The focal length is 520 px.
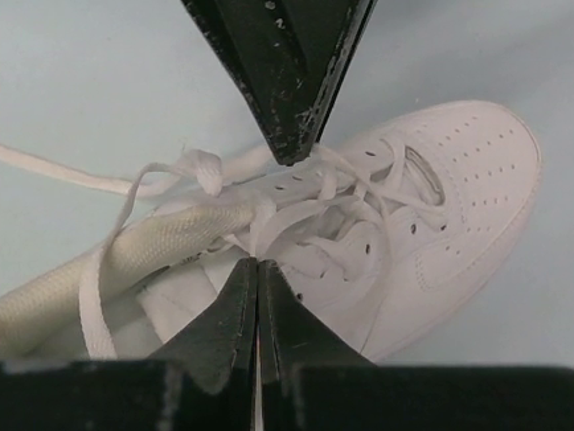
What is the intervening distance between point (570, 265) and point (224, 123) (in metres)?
0.205

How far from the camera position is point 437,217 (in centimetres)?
20.9

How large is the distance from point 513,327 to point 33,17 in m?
0.329

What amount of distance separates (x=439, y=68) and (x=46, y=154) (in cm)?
23.7

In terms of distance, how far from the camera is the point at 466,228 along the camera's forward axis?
220 millimetres

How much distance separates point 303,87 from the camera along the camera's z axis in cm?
17.4

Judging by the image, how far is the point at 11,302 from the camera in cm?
16.2

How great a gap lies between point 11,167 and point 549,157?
30.5 centimetres

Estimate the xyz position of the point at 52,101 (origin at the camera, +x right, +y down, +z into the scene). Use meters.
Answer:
(-0.136, -0.066, 0.291)

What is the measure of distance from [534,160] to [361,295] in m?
0.117

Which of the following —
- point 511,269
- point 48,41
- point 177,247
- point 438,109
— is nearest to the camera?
point 177,247

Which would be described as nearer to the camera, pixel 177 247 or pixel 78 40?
pixel 177 247

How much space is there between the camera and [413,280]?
21.5cm

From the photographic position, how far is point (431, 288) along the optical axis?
22.3 centimetres

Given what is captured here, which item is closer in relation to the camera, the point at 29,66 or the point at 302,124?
the point at 302,124

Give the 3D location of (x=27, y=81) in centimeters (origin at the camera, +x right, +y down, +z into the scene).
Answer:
(-15.3, -7.9, 29.4)

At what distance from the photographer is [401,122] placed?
242mm

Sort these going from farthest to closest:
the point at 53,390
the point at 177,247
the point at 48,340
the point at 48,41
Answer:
the point at 48,41 > the point at 48,340 > the point at 177,247 > the point at 53,390

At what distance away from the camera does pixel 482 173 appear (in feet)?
0.756

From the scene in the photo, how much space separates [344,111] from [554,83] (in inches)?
5.26

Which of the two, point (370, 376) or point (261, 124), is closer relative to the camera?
point (370, 376)

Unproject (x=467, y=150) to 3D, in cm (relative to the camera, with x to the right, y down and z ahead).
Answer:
(8.0, -2.9, 23.2)

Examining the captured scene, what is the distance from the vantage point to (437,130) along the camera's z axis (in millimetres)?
236
